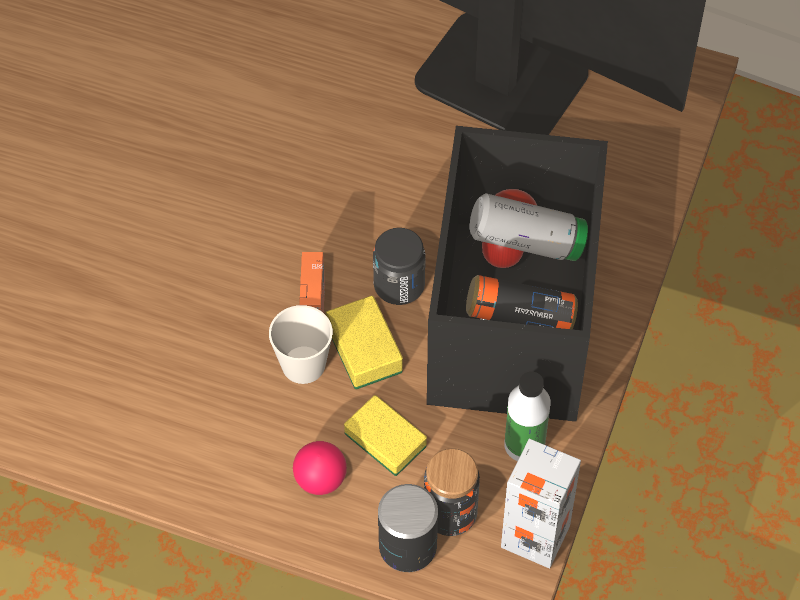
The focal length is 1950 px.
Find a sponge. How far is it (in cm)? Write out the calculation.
Location: (364, 342)
Edge pixels: (347, 304), (381, 380)
Span in the image = sqrt((381 - 347)**2 + (380 - 304)**2) = 83 px
Physical span ~ 11.5 cm
Depth = focal length * physical span / span in the image = 1950 * 11.5 / 83 = 270.2 cm
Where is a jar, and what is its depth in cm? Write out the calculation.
Location: (453, 490)
Edge pixels: (430, 492), (478, 492)
Span in the image = 478 - 430 = 48 px
Physical span ~ 6.0 cm
Depth = focal length * physical span / span in the image = 1950 * 6.0 / 48 = 243.8 cm
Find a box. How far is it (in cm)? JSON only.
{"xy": [539, 503], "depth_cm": 232.5}
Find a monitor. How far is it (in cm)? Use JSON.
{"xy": [546, 79], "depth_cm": 285.8}
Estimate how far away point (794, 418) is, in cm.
329.9
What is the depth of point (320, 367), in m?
2.578
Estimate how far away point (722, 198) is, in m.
3.535
